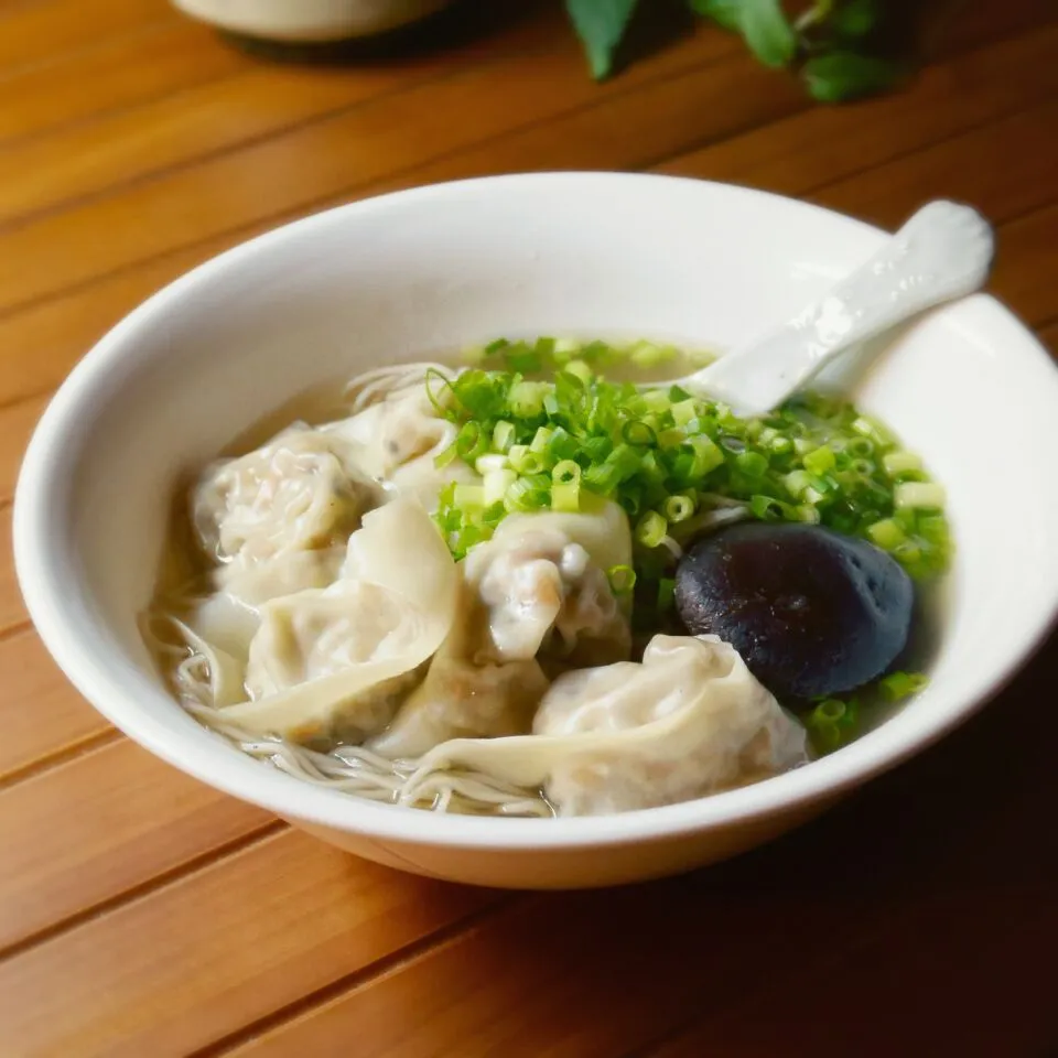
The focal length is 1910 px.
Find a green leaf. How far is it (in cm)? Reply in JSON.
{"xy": [846, 76], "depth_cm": 53.9}
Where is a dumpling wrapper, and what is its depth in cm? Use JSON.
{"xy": [636, 735], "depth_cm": 33.0}
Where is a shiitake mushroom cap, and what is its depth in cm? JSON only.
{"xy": [797, 604], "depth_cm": 34.7}
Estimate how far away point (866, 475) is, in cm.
39.0
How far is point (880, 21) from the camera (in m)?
0.56
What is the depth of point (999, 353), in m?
0.37
